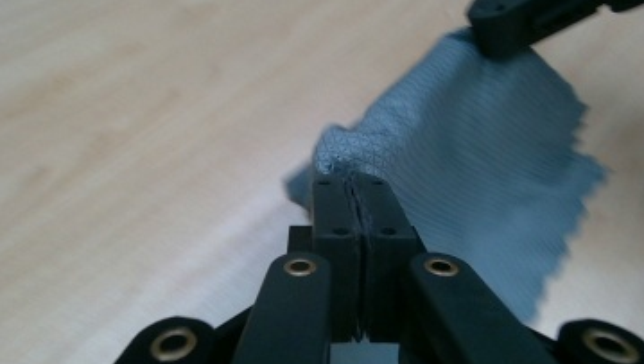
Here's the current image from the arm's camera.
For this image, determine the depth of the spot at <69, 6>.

Around 11.7 inches.

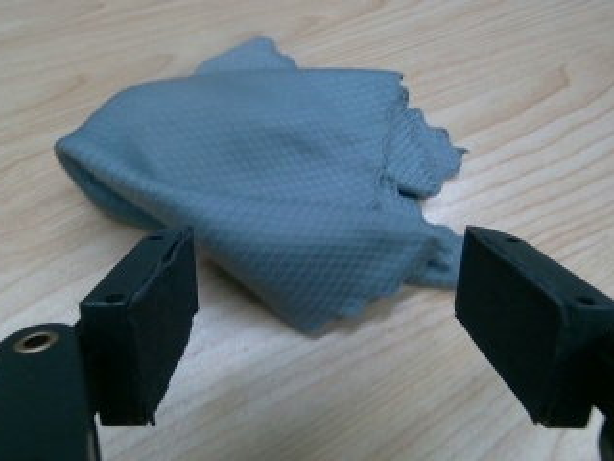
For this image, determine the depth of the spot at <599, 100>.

Around 8.4 inches.

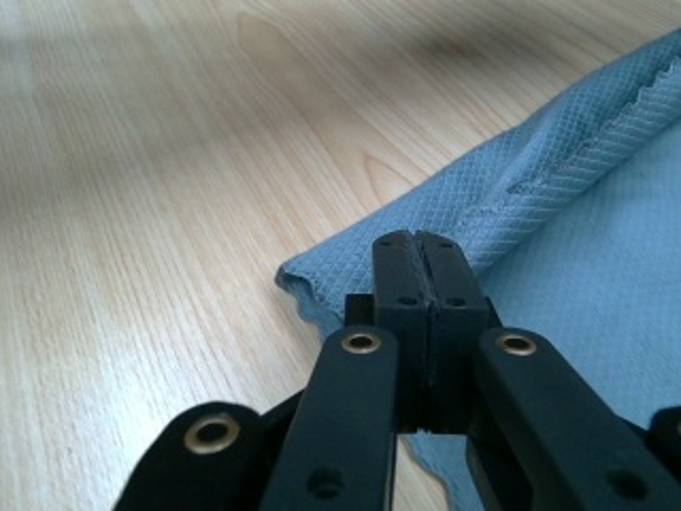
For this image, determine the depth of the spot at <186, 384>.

Around 5.2 inches.

